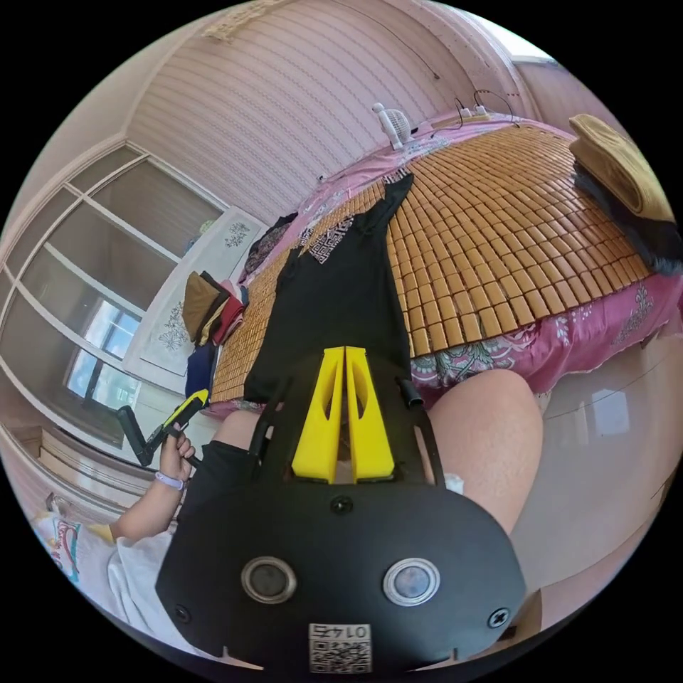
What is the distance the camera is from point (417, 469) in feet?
0.183

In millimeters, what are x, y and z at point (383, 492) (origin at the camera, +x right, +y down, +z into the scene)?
(12, 40, 46)

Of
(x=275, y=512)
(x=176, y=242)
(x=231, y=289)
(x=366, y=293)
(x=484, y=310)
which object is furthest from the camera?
(x=176, y=242)

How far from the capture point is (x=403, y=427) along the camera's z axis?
0.070 m

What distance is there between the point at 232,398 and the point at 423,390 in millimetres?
603

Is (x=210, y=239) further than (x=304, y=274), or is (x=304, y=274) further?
(x=210, y=239)

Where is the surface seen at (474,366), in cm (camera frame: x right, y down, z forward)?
(18.0, 2.4, 23.3)

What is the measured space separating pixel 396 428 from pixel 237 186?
2448 mm

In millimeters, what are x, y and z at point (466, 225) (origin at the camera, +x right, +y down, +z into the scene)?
(233, -225, 284)

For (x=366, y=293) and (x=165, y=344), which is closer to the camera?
(x=366, y=293)

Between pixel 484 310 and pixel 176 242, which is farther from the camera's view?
pixel 176 242

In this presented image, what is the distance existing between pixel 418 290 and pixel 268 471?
0.321 m

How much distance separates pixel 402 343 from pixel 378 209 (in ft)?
1.414

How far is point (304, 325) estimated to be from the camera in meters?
0.472

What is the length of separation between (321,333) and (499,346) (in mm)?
320

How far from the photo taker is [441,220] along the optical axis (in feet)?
1.092

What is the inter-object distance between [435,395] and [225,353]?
93.0 cm

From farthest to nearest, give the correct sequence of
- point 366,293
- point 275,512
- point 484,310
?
point 366,293 → point 484,310 → point 275,512

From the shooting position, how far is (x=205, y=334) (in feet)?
2.856

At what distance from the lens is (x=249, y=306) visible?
37.00 inches

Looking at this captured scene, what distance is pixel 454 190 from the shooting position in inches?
13.61

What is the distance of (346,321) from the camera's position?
1.242ft

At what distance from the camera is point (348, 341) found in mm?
353
